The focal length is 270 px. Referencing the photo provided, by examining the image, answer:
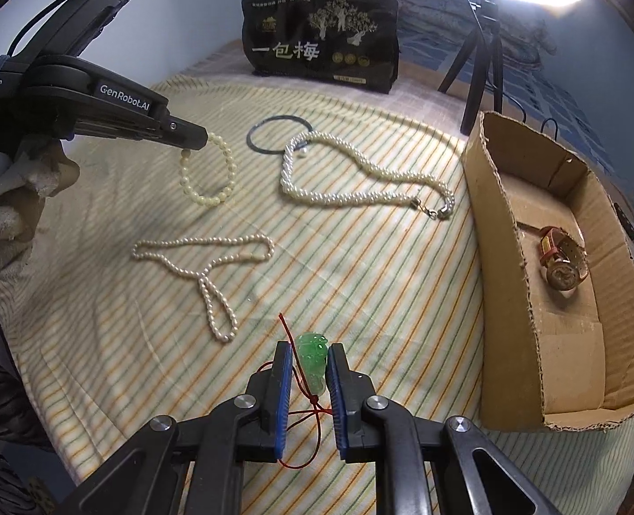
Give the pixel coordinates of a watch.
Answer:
[563, 265]

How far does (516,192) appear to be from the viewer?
0.221 meters

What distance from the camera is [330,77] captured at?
0.341 metres

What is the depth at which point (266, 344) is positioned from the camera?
0.520ft

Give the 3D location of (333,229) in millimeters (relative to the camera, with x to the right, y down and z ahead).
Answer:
(12, -20, 201)

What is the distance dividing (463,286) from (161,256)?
0.229 meters

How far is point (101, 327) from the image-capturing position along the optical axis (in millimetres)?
162

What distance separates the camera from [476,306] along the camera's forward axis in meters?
0.166

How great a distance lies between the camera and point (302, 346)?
0.397 ft

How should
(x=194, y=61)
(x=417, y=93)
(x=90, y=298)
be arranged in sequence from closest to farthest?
(x=90, y=298) < (x=417, y=93) < (x=194, y=61)

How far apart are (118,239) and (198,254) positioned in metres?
0.097

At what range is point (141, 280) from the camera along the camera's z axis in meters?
0.184

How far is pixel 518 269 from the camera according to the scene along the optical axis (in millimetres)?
116

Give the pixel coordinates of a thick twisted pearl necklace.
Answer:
(361, 182)

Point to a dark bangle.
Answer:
(279, 133)

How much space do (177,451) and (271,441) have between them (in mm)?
28

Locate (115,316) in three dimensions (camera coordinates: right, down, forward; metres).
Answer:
(-0.158, 0.044, 0.169)

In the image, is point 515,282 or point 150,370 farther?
point 150,370

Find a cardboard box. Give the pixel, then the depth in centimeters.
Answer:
[503,245], 13.9 centimeters

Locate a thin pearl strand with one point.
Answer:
(206, 262)

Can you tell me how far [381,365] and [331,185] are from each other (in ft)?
0.482

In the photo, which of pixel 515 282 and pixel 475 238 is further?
pixel 475 238

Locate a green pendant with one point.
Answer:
[312,360]
